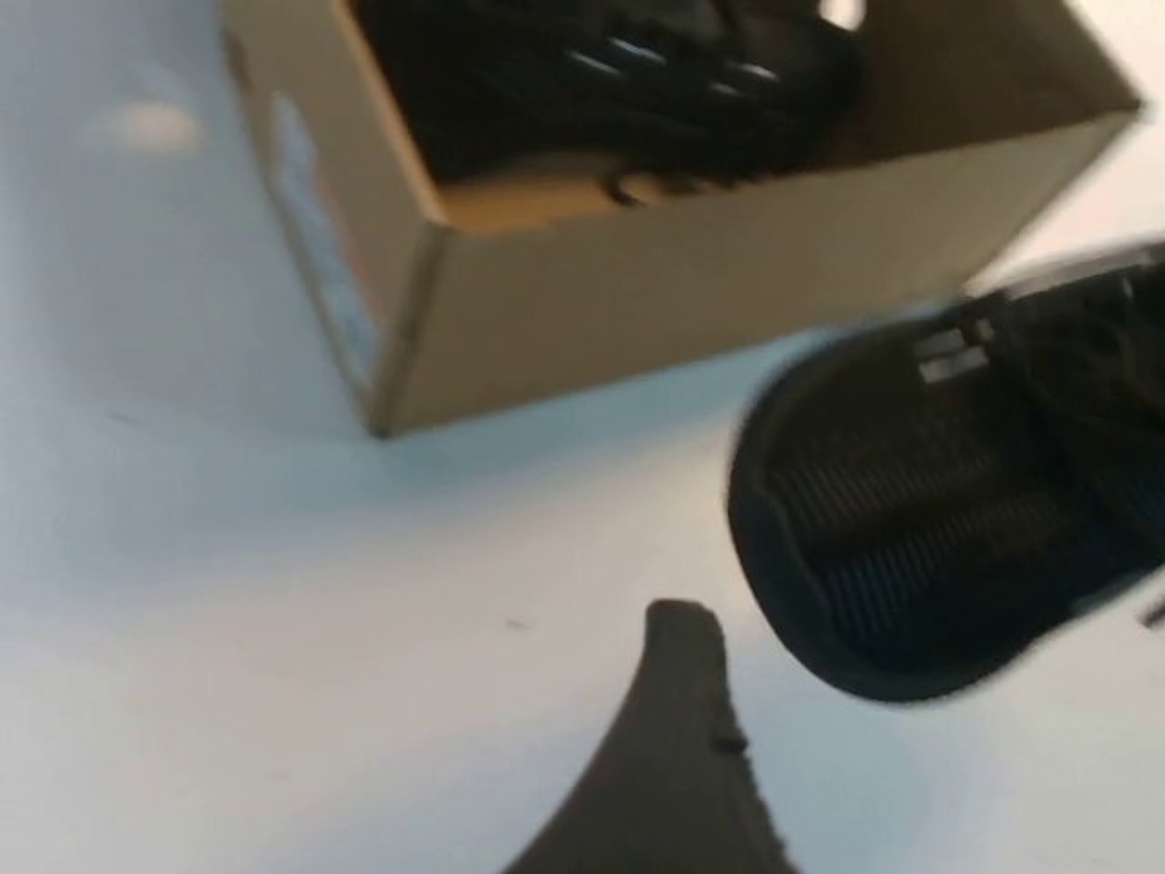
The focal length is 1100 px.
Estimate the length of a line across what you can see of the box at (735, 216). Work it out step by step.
Physical span ≈ 32.0 cm
Edge pixels: (281, 216), (1036, 216)
Apparent span = 1036 − 281 = 755 px
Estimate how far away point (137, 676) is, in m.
0.35
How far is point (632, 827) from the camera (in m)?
0.07
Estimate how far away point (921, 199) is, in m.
0.42
